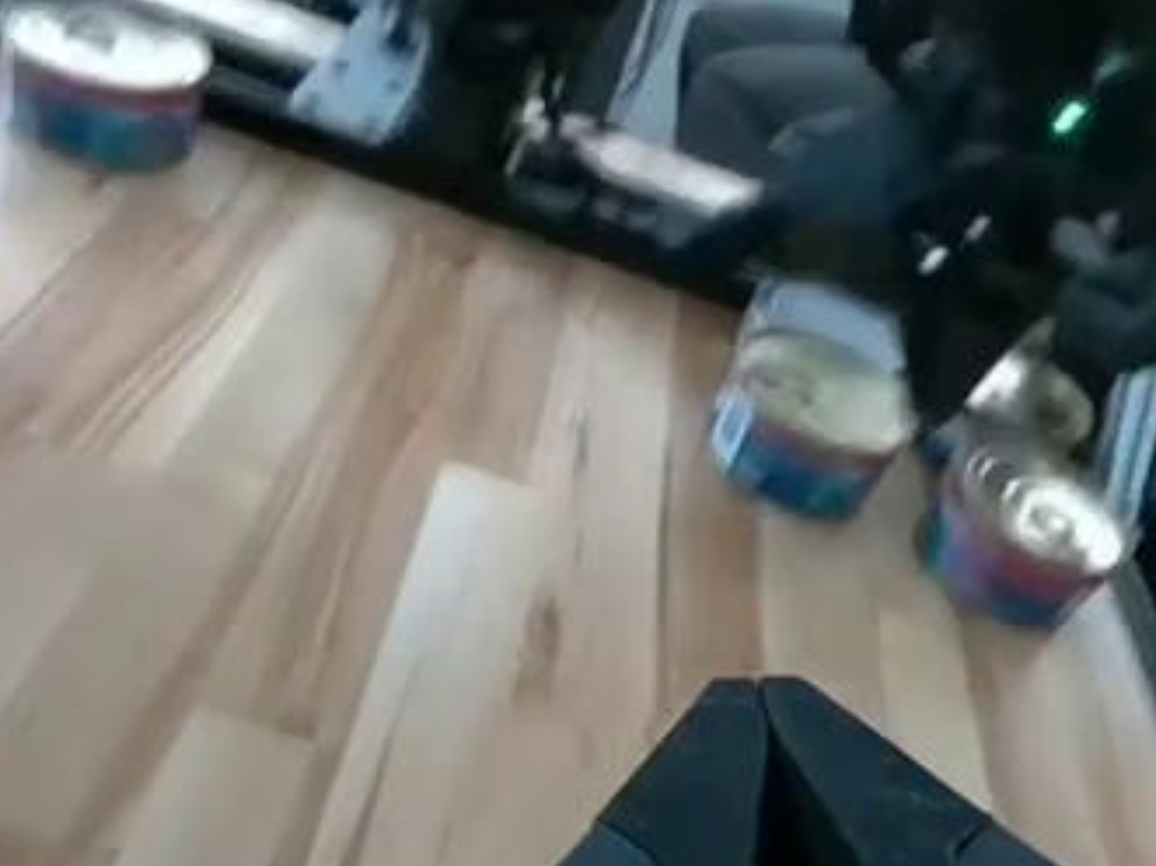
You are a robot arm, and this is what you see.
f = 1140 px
- Find the true width of the gold-lidded can at (1025, 542). Use millimeters.
= 77
- How far is the blue-labelled can at (110, 68) from where the picture was taken, in millimeters?
= 485
